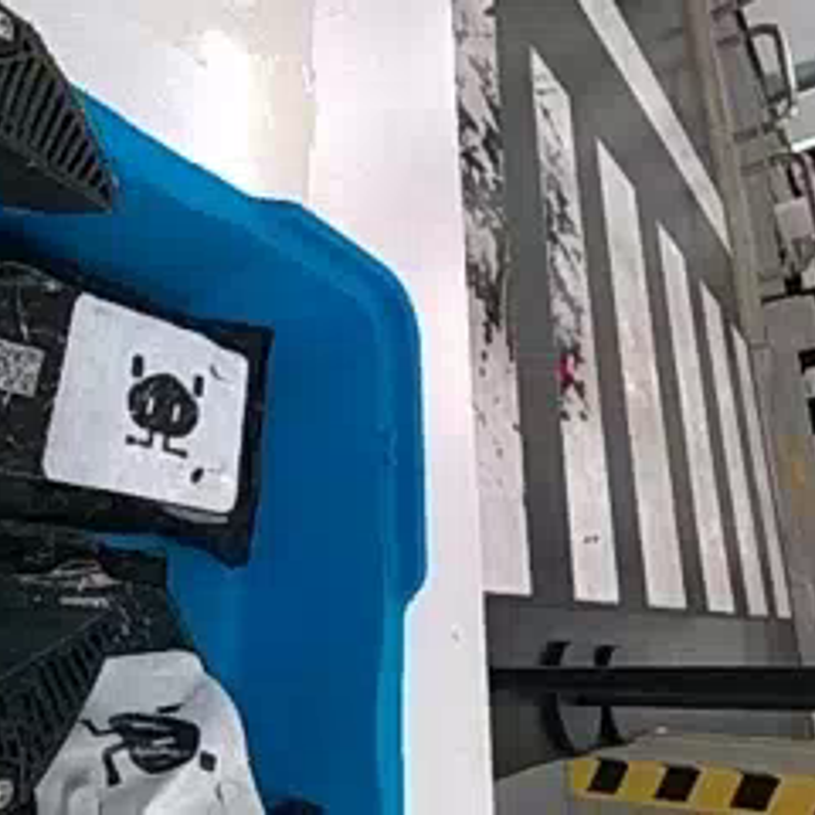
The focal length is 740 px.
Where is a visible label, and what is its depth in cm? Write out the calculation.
Position in the image: (147, 415)
Endpoints: (136, 493), (171, 323)
Size in pixels = sqrt((171 - 136)**2 + (493 - 323)**2) = 174 px
True size ~ 5.5 cm
Distance from the camera = focal length * true size / size in pixels = 740 * 5.5 / 174 = 23.4 cm
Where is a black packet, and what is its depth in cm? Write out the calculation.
Position in the image: (49, 402)
Endpoints: (22, 519), (52, 263)
Size in pixels = sqrt((52 - 22)**2 + (519 - 263)**2) = 258 px
True size ~ 7.2 cm
Distance from the camera = focal length * true size / size in pixels = 740 * 7.2 / 258 = 20.7 cm
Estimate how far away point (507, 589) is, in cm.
200.1
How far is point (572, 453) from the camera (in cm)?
256.2
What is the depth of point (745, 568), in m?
4.282
